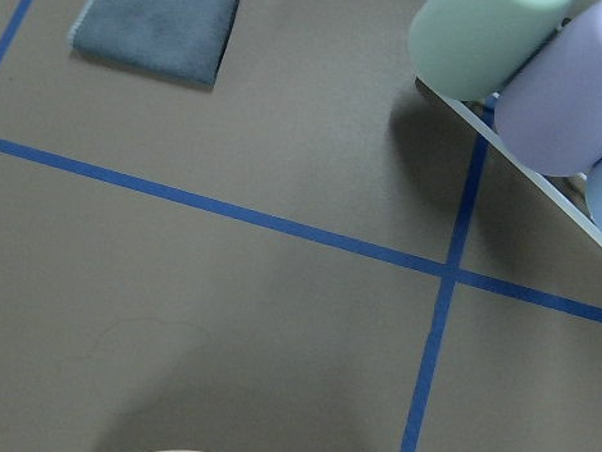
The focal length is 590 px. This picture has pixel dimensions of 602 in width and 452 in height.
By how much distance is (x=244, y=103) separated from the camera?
1.547ft

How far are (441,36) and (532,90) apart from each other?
0.212 ft

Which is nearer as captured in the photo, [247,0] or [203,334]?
[203,334]

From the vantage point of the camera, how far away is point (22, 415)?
0.414m

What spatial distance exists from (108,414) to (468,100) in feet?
1.082

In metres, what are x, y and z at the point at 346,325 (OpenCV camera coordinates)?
(0.032, 0.071, 0.420)

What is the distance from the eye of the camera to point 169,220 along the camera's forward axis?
1.469ft

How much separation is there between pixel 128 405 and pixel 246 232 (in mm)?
146

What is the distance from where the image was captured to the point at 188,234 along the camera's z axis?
44.4 cm

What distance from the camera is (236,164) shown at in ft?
1.501

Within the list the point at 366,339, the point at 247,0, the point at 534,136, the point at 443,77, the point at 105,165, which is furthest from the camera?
the point at 247,0

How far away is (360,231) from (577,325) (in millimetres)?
165

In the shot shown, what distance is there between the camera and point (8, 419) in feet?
1.358

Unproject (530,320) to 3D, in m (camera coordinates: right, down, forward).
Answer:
(0.162, 0.067, 0.415)

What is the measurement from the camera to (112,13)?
1.592ft

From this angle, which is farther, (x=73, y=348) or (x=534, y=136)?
(x=73, y=348)

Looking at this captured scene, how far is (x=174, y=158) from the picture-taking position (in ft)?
1.514

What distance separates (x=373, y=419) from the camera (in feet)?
1.320

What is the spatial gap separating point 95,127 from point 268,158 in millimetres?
141

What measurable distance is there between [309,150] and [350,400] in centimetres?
18.7

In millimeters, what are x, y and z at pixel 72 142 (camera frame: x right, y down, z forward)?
(-180, -66, 469)

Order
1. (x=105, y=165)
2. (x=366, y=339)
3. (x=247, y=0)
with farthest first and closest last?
(x=247, y=0) → (x=105, y=165) → (x=366, y=339)
